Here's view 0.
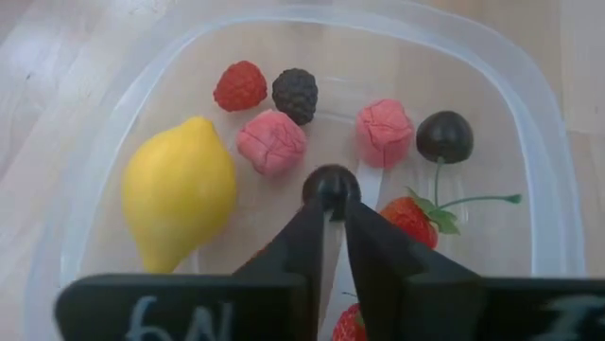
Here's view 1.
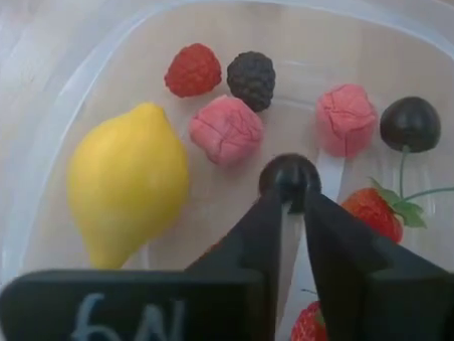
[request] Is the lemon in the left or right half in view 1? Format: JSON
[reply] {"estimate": "left"}
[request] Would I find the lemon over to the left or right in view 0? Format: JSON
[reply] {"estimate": "left"}
